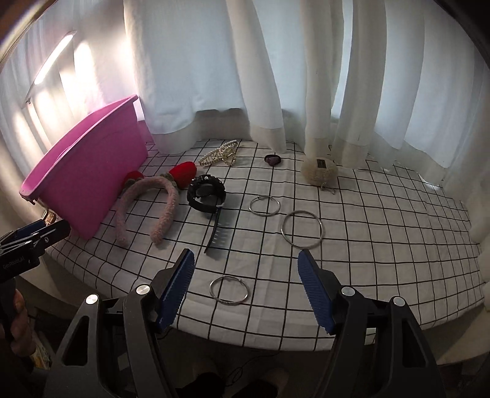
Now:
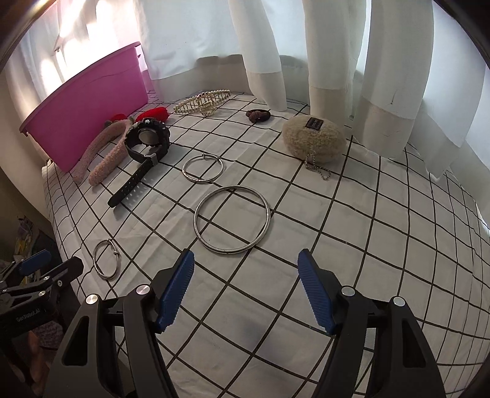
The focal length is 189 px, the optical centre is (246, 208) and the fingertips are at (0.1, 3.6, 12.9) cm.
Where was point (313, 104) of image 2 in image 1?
[310, 147]
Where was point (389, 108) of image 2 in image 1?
[357, 142]
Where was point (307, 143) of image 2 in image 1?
[322, 177]
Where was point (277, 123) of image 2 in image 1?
[289, 164]
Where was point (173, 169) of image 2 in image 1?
[241, 211]
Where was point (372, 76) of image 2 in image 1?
[346, 124]
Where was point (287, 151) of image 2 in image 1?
[306, 182]
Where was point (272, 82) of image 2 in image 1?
[277, 133]
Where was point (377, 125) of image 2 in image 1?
[350, 154]
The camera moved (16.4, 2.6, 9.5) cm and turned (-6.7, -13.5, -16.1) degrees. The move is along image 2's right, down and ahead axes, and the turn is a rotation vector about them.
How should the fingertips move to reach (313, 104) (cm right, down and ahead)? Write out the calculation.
Match in image 1: (310, 147)
Lens distortion: significant, but it mostly cancels in the depth
With the camera's turn undone = (310, 147) rotated by (6.7, 13.5, 16.1) degrees = (390, 143)
Shift in x = 390 − 313 = 77 px
Pixels from centre = 390 − 246 = 144 px
Depth = (focal length × move right − pixels from centre × move ahead) / shift = (189 × 16.4 − 144 × 9.5) / 77 = (3099.6 − 1368) / 77 = 1731.6 / 77 = 22.5 cm
Right of the camera ≈ 9.5 cm
Down from the camera ≈ -14.7 cm
From the fingertips = (right, down, depth) − fingertips = (9.5, -14.7, 22.5) − (0.1, 3.6, 12.9) = (9.4, -18.3, 9.6) cm
Between the fingers? no
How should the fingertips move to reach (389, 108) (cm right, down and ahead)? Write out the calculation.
Match in image 1: (357, 142)
Lens distortion: too large to triangulate
Depth ≈ 14.5 cm
Right of the camera ≈ 16.5 cm
Down from the camera ≈ -11.5 cm
From the fingertips = (right, down, depth) − fingertips = (16.5, -11.5, 14.5) − (0.1, 3.6, 12.9) = (16.4, -15.1, 1.6) cm
Between the fingers? no
